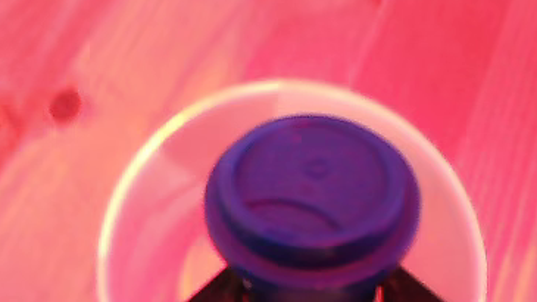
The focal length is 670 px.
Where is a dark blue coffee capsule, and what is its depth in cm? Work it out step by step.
Location: (312, 201)
Edges: (210, 174), (385, 275)
Size in pixels = sqrt((385 - 210)^2 + (275 - 174)^2) = 202 px
Actual size ≈ 2.9 cm
Depth = focal length * actual size / size in pixels = 670 * 2.9 / 202 = 9.6 cm
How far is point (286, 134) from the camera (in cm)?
10.5
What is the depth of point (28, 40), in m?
0.24
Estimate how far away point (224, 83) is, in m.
0.24
